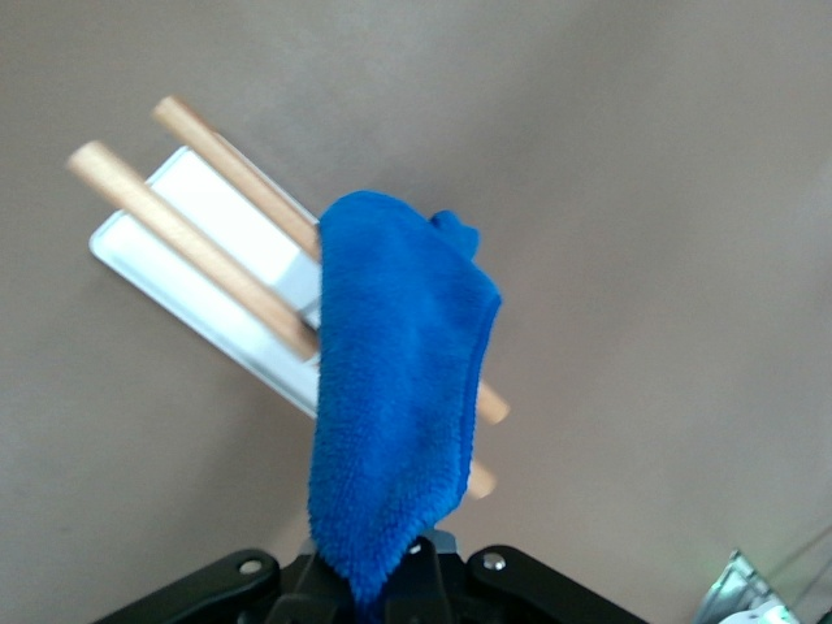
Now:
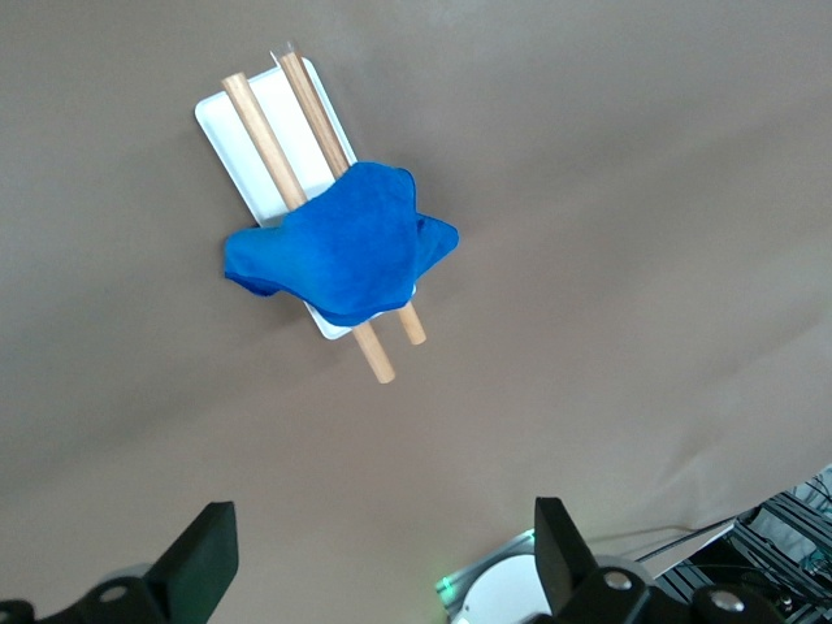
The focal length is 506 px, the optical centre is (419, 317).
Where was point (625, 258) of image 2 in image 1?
[676, 209]
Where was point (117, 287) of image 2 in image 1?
[78, 518]
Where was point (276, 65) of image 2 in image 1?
[175, 153]
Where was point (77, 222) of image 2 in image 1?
out of view
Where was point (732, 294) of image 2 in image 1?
[806, 200]
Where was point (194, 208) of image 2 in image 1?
[141, 371]
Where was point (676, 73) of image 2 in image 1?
out of view
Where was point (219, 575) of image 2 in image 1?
on the gripper
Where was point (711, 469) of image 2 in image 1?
out of view
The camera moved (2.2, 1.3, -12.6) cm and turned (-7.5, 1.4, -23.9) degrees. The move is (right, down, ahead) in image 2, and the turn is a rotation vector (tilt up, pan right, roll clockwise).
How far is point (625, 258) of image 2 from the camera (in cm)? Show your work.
Match in image 1: (676, 209)
Lens distortion: small
Without the rotation = (676, 209) rotated by (7.5, -1.4, 23.9) degrees = (702, 255)
Shift in x = 702 − 625 = 77 px
Pixels from centre = 702 − 419 = 283 px
Depth = (focal length × move right − pixels from centre × move ahead) / shift = (506 × 2.2 − 283 × (-12.6)) / 77 = (1113.2 − (-3565.8)) / 77 = 4679 / 77 = 60.8 cm
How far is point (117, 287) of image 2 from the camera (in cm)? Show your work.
Match in image 1: (78, 518)
Lens distortion: small
Without the rotation = (78, 518) rotated by (7.5, -1.4, 23.9) degrees = (30, 295)
Shift in x = 30 − 117 = -87 px
Pixels from centre = 30 − 419 = -389 px
Depth = (focal length × move right − pixels from centre × move ahead) / shift = (506 × 2.2 − (-389) × (-12.6)) / (-87) = (1113.2 − 4901.4) / (-87) = -3788.2 / (-87) = 43.5 cm
